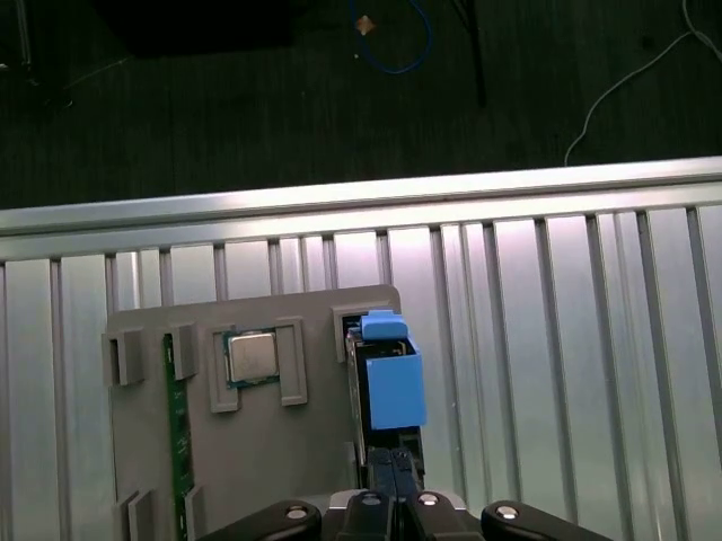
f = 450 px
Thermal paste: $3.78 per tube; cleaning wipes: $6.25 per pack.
Prompt: Estimate the distance that separates the square silver processor chip at pixel x=254, y=354 and the point at pixel x=389, y=378. No need to be exact.
Response: 162mm

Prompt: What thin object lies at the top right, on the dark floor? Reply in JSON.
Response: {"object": "white cable"}

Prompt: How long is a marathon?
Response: About 42.2 kilometres

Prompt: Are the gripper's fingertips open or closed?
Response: Closed

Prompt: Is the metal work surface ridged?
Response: Yes, it is.

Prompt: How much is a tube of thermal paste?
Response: A tube of thermal paste costs $3.78.

Prompt: what's the real distance the green memory strip at pixel x=174, y=438 to point x=14, y=316
No need to be exact.
Response: 152mm

